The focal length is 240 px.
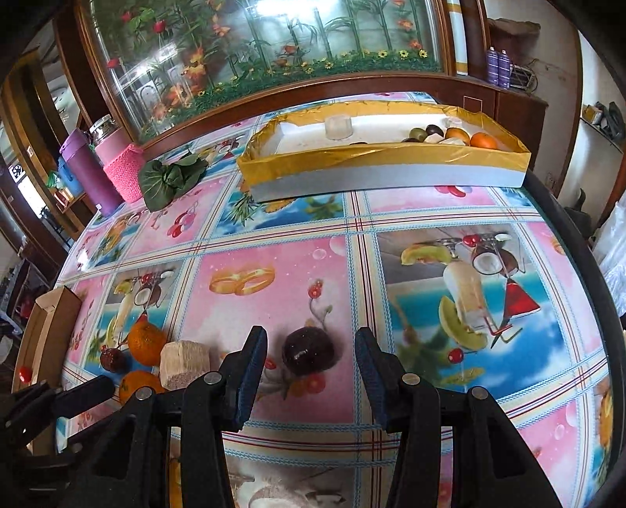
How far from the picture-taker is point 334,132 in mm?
281

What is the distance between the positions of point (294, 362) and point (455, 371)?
0.085 meters

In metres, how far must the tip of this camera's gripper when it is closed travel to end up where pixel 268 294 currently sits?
0.047

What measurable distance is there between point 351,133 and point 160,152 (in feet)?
4.354

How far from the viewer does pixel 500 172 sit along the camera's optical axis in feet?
0.528

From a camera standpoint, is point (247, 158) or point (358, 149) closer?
point (358, 149)

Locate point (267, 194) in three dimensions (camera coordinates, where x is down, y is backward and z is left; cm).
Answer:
(-7.2, -21.7, 4.0)

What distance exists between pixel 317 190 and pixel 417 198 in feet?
0.295

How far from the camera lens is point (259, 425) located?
0.108 meters

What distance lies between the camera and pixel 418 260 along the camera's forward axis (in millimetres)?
150

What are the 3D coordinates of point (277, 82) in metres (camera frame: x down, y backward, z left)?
(-0.905, -0.892, 0.150)

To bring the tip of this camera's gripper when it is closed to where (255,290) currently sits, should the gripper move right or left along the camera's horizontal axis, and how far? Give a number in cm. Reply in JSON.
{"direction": "left", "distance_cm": 3.9}

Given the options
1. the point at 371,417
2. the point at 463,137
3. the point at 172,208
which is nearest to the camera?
the point at 371,417

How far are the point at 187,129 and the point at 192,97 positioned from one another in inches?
7.31

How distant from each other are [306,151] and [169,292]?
16.5cm

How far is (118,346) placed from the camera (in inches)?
6.35

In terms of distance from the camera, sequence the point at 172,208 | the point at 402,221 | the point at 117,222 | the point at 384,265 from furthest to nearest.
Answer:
the point at 117,222, the point at 172,208, the point at 402,221, the point at 384,265

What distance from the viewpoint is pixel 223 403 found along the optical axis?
0.067m

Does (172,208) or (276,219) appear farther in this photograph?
(172,208)

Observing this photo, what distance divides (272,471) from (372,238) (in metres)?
0.163

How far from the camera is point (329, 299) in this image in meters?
0.148

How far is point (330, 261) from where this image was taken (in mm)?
165

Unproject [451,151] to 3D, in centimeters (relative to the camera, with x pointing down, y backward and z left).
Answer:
(-9.8, -15.6, -11.8)

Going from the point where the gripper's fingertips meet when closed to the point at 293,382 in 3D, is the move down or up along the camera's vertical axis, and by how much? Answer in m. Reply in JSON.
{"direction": "down", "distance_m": 0.025}

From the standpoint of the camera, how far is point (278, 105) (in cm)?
93.2

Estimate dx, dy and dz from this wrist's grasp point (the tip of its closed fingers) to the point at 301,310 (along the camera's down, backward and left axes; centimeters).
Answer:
(-1.1, -1.8, 0.6)

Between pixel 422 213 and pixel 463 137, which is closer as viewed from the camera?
pixel 422 213
